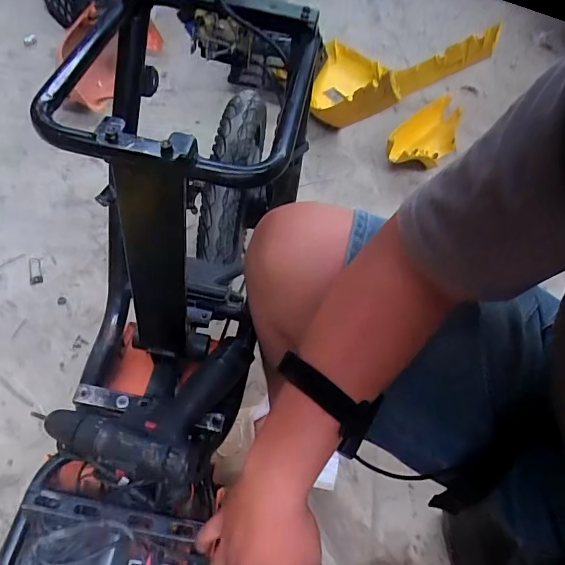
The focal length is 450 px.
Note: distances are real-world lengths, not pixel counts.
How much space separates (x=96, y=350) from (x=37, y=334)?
0.393 meters

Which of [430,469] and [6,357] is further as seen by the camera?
[6,357]

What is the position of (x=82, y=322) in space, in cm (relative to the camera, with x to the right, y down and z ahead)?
(-41.6, 8.3, 94.8)

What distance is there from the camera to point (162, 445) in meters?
0.499

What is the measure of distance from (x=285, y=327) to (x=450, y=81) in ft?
4.588

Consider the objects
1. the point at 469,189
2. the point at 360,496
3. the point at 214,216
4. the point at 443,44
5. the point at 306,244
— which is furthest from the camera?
the point at 443,44

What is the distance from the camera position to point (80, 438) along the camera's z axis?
0.516 metres

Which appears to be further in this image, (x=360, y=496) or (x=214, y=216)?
(x=360, y=496)

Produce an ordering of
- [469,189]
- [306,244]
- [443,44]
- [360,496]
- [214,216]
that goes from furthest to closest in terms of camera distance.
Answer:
[443,44] > [360,496] > [214,216] > [306,244] > [469,189]

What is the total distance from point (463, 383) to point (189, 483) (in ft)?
1.034

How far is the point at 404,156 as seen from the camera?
1.265 metres

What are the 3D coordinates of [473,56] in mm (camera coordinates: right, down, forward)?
(526, -623, 1253)

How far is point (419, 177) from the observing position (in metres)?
1.321

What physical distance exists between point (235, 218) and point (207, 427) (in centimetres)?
34.6

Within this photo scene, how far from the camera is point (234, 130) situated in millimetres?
729

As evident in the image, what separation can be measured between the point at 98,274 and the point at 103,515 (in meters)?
0.610

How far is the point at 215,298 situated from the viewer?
66.7 centimetres

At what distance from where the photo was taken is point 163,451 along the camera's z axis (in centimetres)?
49.4

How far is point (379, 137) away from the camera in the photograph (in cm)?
145.9

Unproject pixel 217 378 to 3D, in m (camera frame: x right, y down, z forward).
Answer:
(-0.078, 0.115, 0.546)

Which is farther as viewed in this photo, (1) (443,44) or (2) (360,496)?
(1) (443,44)

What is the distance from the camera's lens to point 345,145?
4.576 feet

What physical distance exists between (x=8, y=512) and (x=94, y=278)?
1.521 ft
